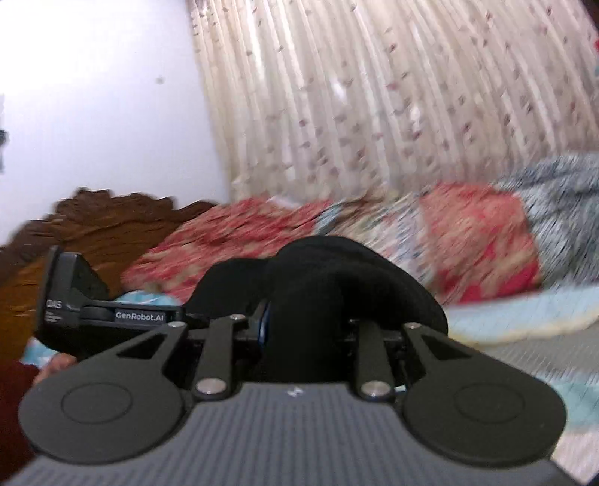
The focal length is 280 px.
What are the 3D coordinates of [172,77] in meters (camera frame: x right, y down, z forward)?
(-0.726, -0.987, 1.377)

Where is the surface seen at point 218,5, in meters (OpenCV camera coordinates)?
(-0.499, -1.588, 1.336)

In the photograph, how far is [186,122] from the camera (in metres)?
1.43

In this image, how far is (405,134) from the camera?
3.444 feet

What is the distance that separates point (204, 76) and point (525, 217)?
181.8 centimetres

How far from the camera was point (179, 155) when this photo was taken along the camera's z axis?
4.581ft

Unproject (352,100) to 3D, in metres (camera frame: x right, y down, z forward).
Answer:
(0.269, -0.629, 1.133)

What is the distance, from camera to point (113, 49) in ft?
3.52

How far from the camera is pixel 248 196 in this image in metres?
1.61

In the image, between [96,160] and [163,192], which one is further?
[163,192]

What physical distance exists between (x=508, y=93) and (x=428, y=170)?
0.51 metres

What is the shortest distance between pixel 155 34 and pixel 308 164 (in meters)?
1.33

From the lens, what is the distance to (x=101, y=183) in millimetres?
1100

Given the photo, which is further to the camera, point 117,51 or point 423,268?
point 117,51

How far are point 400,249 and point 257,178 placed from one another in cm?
108.4

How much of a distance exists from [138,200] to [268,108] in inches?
33.10

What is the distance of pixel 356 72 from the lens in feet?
3.52

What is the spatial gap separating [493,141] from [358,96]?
0.62 metres

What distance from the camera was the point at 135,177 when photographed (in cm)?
122.4

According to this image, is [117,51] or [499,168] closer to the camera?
[499,168]

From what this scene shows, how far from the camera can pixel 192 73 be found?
1473 millimetres

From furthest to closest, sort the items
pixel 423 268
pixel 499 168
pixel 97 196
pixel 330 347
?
pixel 97 196 → pixel 499 168 → pixel 423 268 → pixel 330 347

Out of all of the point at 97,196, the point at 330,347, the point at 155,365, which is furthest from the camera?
the point at 97,196
